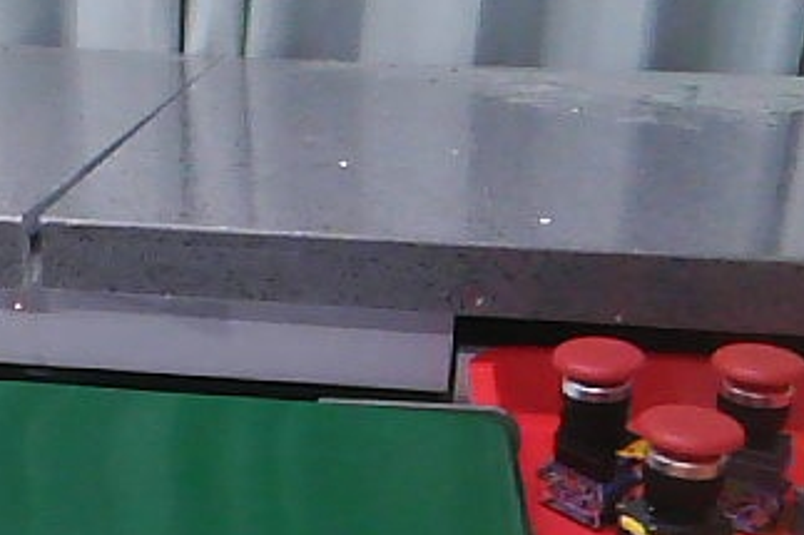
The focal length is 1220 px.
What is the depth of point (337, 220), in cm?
64.7
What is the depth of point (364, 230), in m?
0.628
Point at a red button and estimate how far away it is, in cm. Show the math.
Position in the image: (593, 359)
Endpoints: (553, 353), (639, 368)
Apparent size = √((639 − 553)² + (368 − 353)²) = 87 px
True size ≈ 3.5 cm
Depth = focal length × true size ÷ apparent size = 1220 × 3.5 ÷ 87 = 49.1 cm
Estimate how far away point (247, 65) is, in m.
1.161
